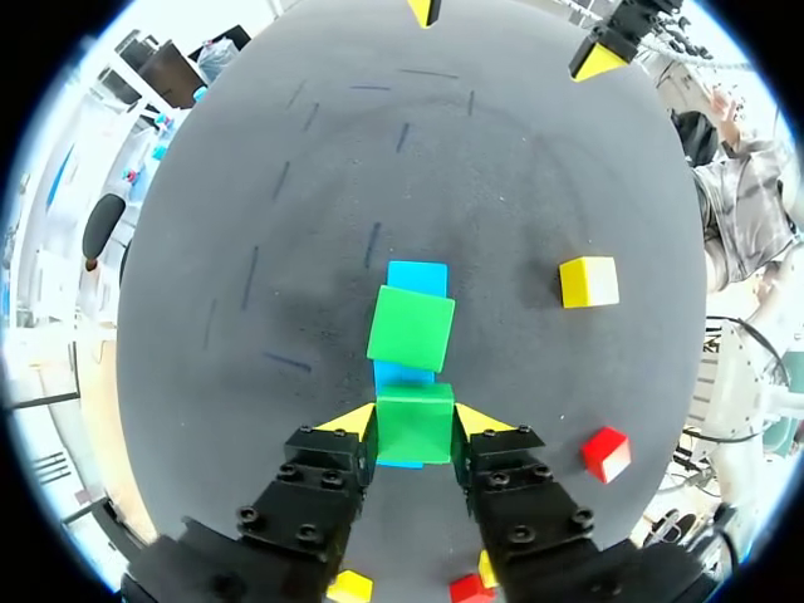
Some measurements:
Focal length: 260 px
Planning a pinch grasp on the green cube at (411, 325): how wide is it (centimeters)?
3.1 cm
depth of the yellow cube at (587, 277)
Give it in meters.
0.135 m
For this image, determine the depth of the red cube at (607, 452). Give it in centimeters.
13.3 cm
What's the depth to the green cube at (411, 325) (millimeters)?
106 mm
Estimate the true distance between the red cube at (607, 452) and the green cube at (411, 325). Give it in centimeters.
17.6 cm
